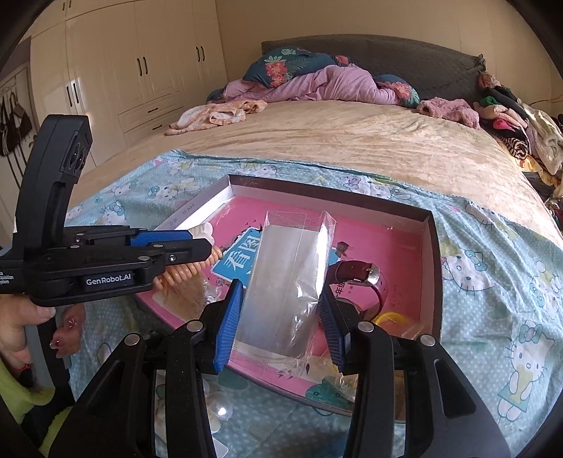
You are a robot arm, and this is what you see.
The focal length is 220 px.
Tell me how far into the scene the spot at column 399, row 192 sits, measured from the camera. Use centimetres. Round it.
It's 31 centimetres away.
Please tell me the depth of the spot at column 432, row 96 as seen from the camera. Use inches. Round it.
Close to 44 inches.
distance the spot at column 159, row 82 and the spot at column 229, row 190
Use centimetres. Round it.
Straight line: 230 centimetres.
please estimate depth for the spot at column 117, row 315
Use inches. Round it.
Maybe 7 inches.
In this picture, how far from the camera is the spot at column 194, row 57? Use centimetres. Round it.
About 179 centimetres.
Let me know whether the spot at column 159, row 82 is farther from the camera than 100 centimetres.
Yep.
